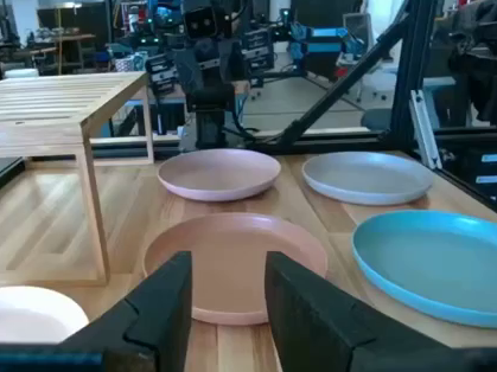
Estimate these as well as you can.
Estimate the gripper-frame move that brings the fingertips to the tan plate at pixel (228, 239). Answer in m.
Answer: 0.025 meters right; 0.143 meters down; 0.319 meters forward.
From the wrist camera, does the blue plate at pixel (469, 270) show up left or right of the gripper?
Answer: Right.
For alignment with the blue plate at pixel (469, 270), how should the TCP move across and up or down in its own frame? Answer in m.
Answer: 0.257 meters right; 0.137 meters down.
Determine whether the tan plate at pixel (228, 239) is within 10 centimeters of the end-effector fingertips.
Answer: Nope.
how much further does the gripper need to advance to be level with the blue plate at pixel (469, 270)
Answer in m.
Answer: ~0.235 meters.
